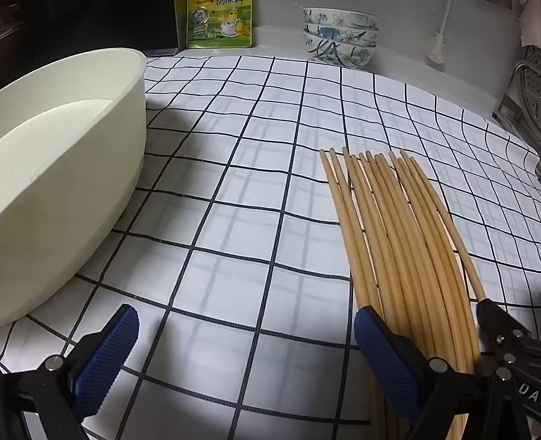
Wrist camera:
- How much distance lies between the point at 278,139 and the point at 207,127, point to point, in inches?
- 2.6 in
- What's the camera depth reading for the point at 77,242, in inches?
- 4.4 in
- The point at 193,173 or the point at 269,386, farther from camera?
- the point at 193,173
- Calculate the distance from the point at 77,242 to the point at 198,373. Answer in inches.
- 3.5 in
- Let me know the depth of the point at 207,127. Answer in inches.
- 9.2 in
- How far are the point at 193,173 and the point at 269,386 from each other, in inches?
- 5.9 in
